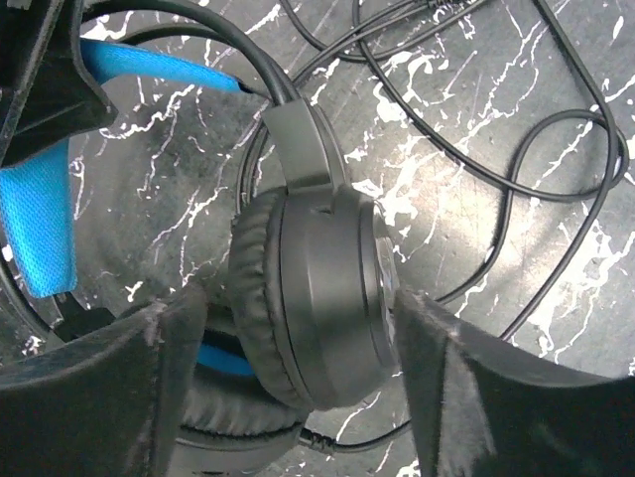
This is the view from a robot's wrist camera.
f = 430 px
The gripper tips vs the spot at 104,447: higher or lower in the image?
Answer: higher
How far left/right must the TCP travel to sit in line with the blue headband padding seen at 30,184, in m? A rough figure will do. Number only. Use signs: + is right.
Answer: -0.13
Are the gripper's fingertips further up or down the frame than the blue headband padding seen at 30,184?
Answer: down
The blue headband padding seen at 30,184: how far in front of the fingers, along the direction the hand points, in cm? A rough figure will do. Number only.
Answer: 7
